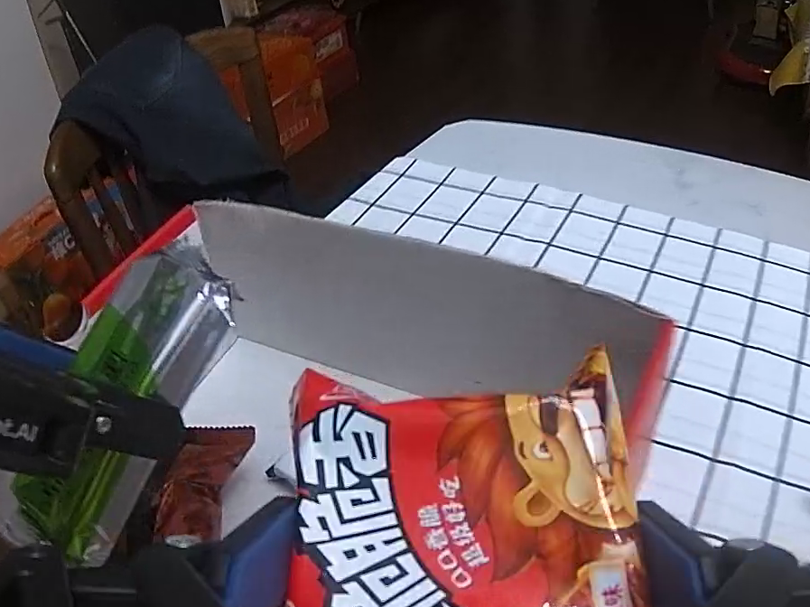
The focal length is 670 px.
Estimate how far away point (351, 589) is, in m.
0.12
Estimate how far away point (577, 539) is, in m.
0.13
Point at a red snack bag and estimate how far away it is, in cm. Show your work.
Pixel: (464, 552)
Opposite edges: (296, 544), (637, 517)
Span in the image = √((637 - 296)² + (544 - 517)²) = 342 px
Actual span ≈ 6.7 cm
Distance from the camera = focal length · actual span / span in the image = 670 · 6.7 / 342 = 13.1 cm
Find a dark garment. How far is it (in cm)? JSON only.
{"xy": [153, 99], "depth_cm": 76.1}
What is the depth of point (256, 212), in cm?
34.6
